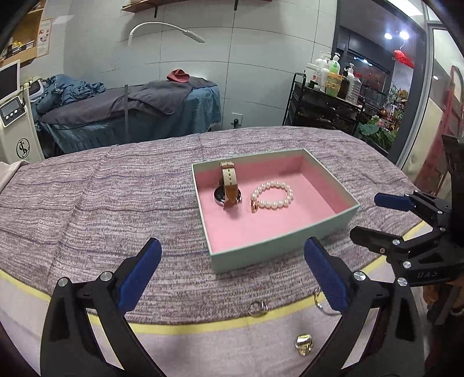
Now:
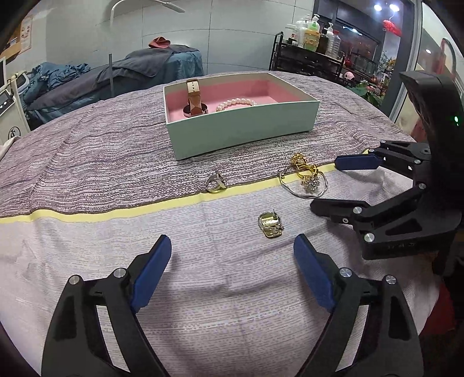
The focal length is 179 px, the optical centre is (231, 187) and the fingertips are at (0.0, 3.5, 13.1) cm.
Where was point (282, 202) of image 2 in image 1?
[315, 322]
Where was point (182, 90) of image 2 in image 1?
[213, 169]
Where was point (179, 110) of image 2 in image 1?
[209, 190]
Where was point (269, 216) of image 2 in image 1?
[303, 335]
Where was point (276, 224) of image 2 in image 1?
[308, 341]
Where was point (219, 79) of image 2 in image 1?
[255, 158]
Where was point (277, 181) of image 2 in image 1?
[313, 300]
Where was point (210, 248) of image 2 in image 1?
[254, 366]
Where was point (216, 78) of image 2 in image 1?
[252, 157]
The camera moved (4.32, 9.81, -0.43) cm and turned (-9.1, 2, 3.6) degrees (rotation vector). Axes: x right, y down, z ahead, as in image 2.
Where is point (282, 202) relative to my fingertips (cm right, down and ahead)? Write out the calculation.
Match in image 1: (315, 322)
Lens distortion: too large to triangulate
Depth ~ 15.7 cm
Right of the camera = (x - centre x) * depth / focal length = (282 - 231) * 15.7 / 179 = 4.5 cm
Down from the camera = (y - centre y) * depth / focal length = (202 - 187) * 15.7 / 179 = 1.3 cm
Offset = (right, down, depth) - fingertips = (4.5, 1.3, 15.7) - (0.0, 3.5, 13.1) = (4.5, -2.2, 2.6) cm
Between the fingers? no
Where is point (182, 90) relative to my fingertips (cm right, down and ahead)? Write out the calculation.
Match in image 1: (213, 169)
Lens distortion: too large to triangulate
Depth ~ 26.5 cm
Right of the camera ~ -8.4 cm
Down from the camera ~ -16.5 cm
Offset = (right, down, depth) - fingertips = (-8.4, -16.5, 26.5) - (0.0, 3.5, 13.1) = (-8.4, -20.0, 13.4) cm
Between the fingers? no
